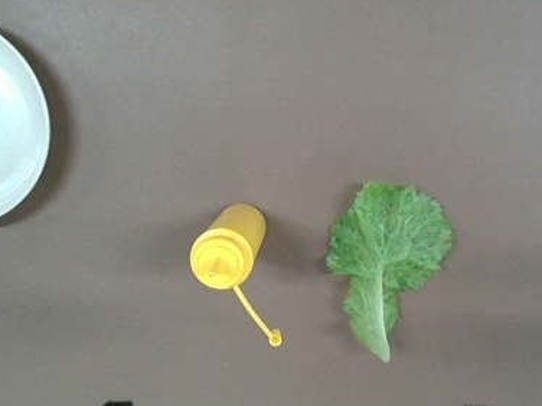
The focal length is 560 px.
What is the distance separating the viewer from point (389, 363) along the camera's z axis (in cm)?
57.2

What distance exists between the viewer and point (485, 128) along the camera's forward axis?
525 millimetres

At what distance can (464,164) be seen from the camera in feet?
1.746

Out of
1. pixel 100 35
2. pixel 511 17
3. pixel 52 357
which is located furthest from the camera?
pixel 52 357

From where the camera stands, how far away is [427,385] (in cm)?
57.1

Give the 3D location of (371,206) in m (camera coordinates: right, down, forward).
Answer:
(0.097, 0.003, 0.532)

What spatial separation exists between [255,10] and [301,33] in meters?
0.048

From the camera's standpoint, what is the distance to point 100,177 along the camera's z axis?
0.573 metres

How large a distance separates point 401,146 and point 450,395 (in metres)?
0.271

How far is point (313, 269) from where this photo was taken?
1.855 ft

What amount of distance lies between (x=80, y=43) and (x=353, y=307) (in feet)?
1.196

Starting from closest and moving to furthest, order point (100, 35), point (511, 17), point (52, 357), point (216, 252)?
point (216, 252) < point (511, 17) < point (100, 35) < point (52, 357)

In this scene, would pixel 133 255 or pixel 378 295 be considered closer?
pixel 378 295

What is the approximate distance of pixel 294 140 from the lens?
21.53 inches

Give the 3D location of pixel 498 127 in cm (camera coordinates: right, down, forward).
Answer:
(22.2, -7.4, 52.3)

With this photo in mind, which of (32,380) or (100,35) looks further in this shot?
(32,380)

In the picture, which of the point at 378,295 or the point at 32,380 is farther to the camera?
the point at 32,380

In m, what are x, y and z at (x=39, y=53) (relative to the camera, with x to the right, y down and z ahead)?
(-0.217, -0.142, 0.561)

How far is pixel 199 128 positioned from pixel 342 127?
138 mm

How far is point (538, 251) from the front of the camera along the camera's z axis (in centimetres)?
53.7

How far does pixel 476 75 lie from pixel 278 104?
0.192 m

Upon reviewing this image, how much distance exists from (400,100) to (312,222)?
14.8 cm

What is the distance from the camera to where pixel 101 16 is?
549 millimetres
